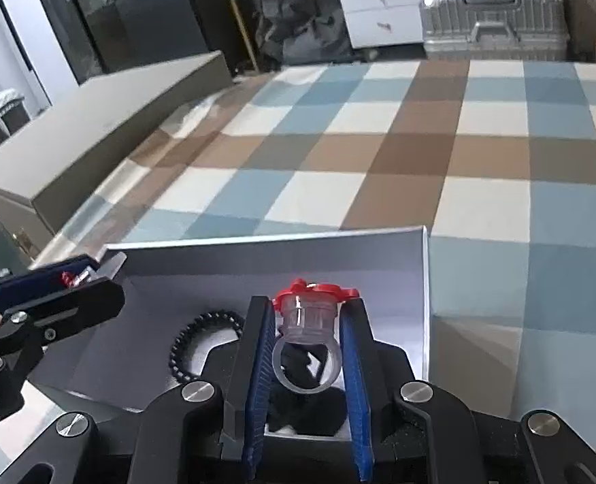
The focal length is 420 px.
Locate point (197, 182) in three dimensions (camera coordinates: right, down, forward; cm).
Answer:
(-9.6, -5.6, 38.9)

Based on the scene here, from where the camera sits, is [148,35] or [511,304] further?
[148,35]

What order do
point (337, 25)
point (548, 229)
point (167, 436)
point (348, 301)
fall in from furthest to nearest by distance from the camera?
point (337, 25) → point (548, 229) → point (348, 301) → point (167, 436)

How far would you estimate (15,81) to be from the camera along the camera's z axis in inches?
98.07

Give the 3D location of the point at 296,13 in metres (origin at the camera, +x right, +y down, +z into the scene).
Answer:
(-0.009, -1.026, 1.700)

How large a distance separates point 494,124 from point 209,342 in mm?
288

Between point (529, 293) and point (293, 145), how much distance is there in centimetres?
26.0

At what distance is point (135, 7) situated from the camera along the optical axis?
1.756 metres

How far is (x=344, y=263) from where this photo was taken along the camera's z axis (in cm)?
19.1

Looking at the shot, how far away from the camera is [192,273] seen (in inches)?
9.15

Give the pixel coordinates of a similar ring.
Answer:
(305, 318)

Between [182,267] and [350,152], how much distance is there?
0.620ft

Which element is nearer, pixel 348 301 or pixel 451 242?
pixel 348 301

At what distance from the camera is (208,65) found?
21.78 inches

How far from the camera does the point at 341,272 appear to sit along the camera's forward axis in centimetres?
19.5

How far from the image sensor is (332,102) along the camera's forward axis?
1.439 feet

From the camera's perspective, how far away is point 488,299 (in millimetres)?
210

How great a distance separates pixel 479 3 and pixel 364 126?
990mm
